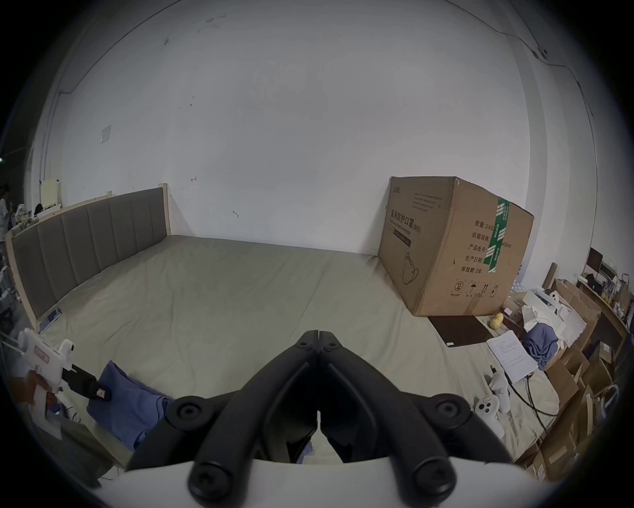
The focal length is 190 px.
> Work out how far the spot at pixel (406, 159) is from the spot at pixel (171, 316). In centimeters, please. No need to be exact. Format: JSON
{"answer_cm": 134}
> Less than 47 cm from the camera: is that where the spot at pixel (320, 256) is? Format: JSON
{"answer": false}
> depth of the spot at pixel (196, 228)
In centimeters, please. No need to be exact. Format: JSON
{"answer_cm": 114}
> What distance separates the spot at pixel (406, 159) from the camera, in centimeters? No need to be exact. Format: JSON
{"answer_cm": 96}
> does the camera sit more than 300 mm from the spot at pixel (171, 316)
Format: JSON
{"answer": true}
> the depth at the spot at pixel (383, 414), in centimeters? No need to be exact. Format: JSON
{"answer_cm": 4}
